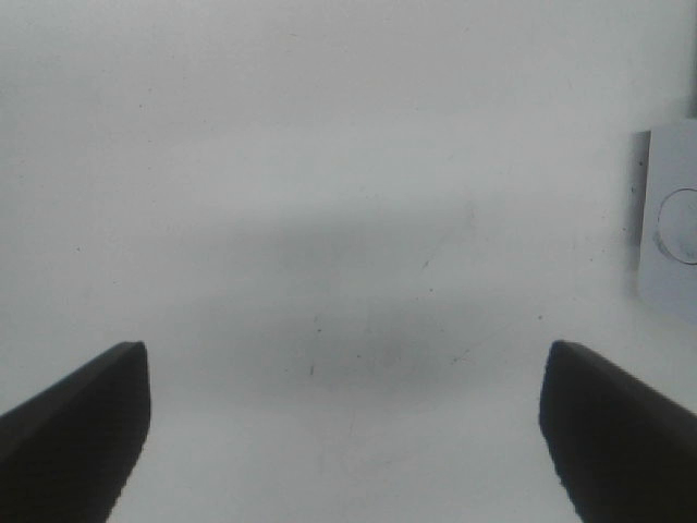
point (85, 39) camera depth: 23.1 centimeters
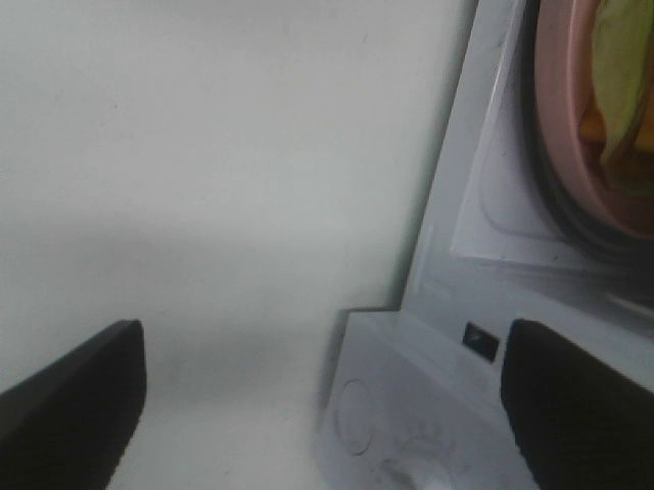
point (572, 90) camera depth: 24.3 centimeters
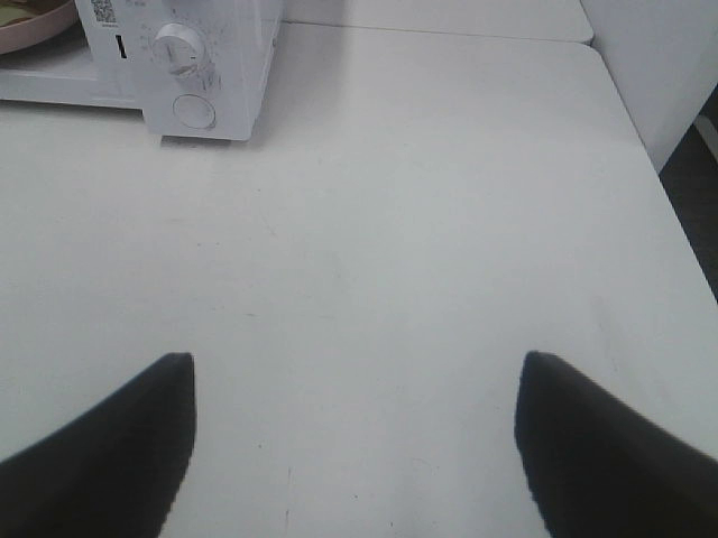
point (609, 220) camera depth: 50.4 centimeters
